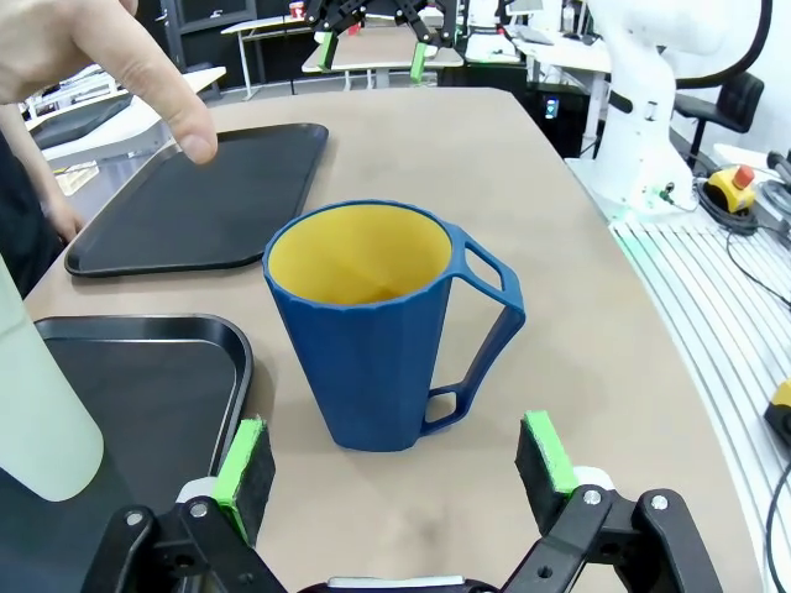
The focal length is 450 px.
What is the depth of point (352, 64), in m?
1.471
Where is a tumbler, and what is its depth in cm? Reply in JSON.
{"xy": [37, 421], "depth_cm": 17.3}
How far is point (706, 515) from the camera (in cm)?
18.5
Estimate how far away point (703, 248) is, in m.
0.614
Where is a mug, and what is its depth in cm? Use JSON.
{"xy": [372, 335], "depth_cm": 16.1}
